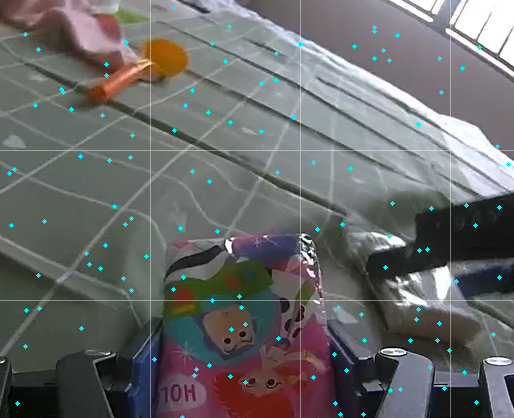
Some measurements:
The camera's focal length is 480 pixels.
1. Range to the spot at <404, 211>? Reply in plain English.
I'd say 413 millimetres.
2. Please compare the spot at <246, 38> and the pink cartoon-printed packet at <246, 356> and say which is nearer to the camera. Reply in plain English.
The pink cartoon-printed packet at <246, 356> is closer to the camera.
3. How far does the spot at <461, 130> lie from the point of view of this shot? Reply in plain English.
It's roughly 1171 millimetres from the lens.
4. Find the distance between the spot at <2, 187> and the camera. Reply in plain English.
Roughly 192 millimetres.
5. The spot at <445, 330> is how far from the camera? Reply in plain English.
It's about 267 millimetres away.
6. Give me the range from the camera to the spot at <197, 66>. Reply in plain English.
Somewhere near 527 millimetres.
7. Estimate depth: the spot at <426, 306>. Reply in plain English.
Looks like 261 millimetres.
